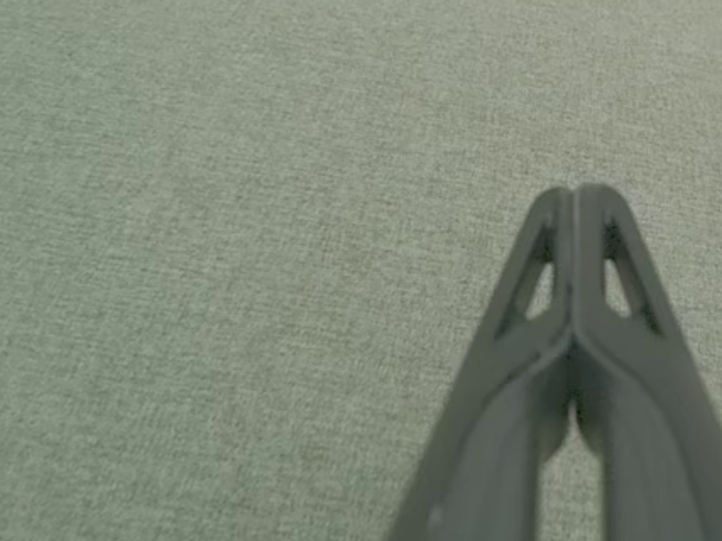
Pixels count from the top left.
(1) Distance between the spot at pixel [159, 105] and the spot at pixel [526, 127] please
A. 11.3 centimetres
B. 22.4 centimetres
Solution: A
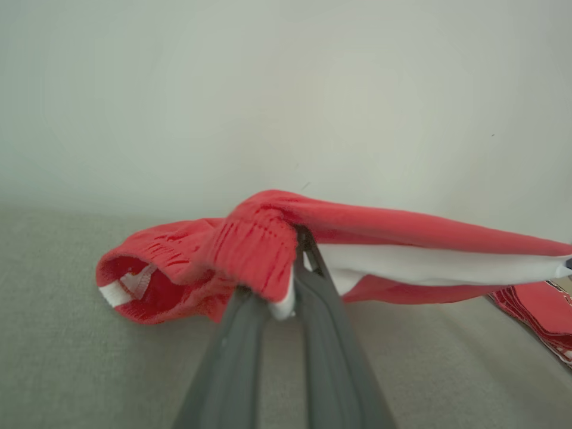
(2) Distance between the spot at pixel [281, 360] and the spot at pixel [85, 293] please
A. 44.7 centimetres
B. 13.7 centimetres
C. 7.6 centimetres
D. 24.7 centimetres
Solution: B
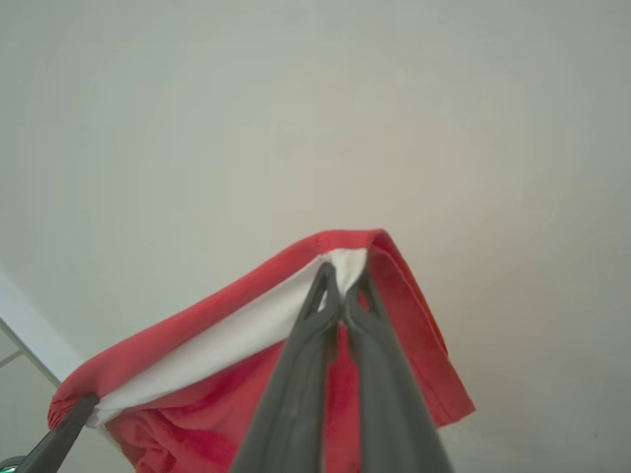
(3) Distance between the spot at pixel [520, 344] and the spot at pixel [367, 180] please
A. 21.7 centimetres
B. 104.7 centimetres
C. 47.7 centimetres
Solution: A
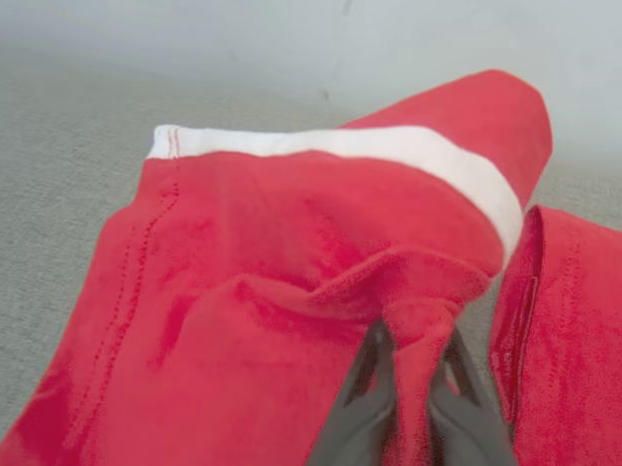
(4) Distance between the spot at pixel [99, 161] and the spot at pixel [42, 311] please
A. 19.8 centimetres
B. 35.1 centimetres
C. 6.3 centimetres
D. 11.2 centimetres
Solution: C
